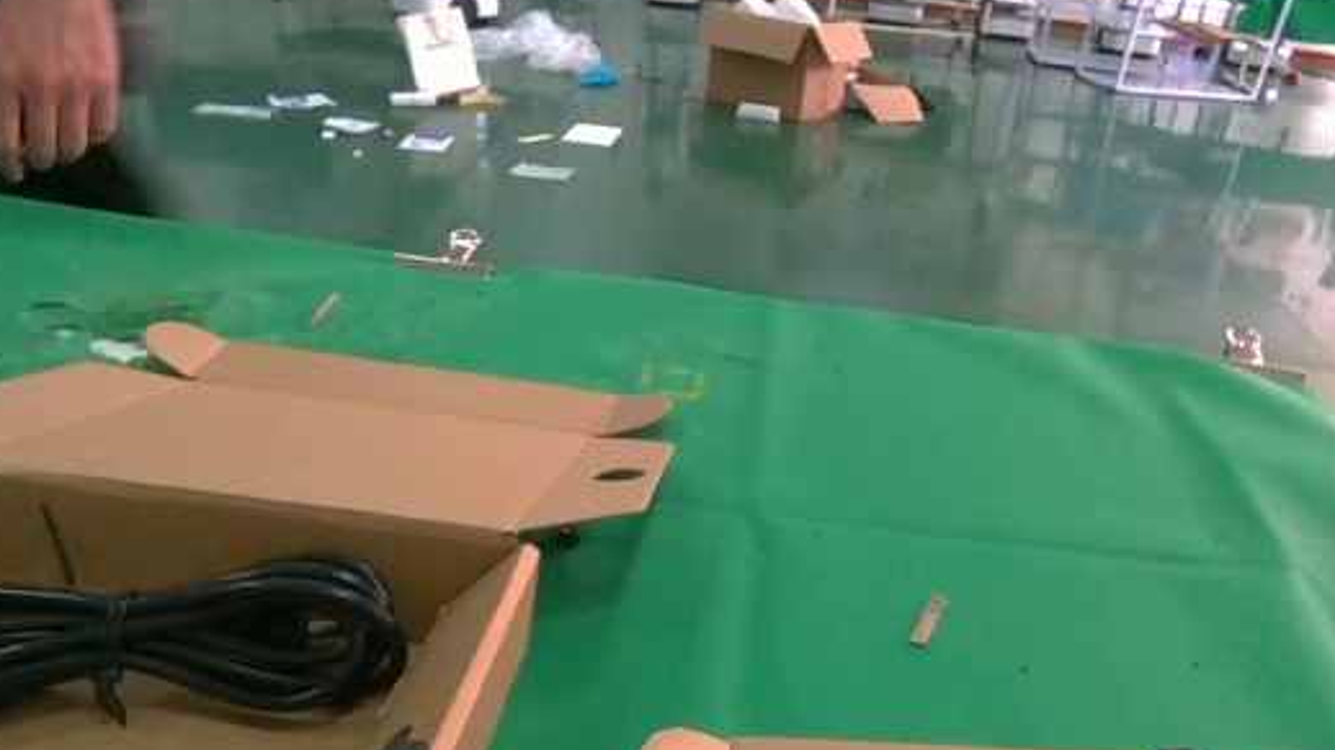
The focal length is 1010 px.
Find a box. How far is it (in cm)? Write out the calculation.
Pixel: (784, 63)
Edge pixels: (710, 58), (849, 74)
Apparent size = √((849 − 710)² + (74 − 58)²) = 140 px
Actual size ≈ 57.1 cm
Depth = focal length × actual size ÷ apparent size = 1010 × 57.1 ÷ 140 = 411.9 cm
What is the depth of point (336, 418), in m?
0.520
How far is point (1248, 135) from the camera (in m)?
4.512
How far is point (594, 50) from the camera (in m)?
4.673
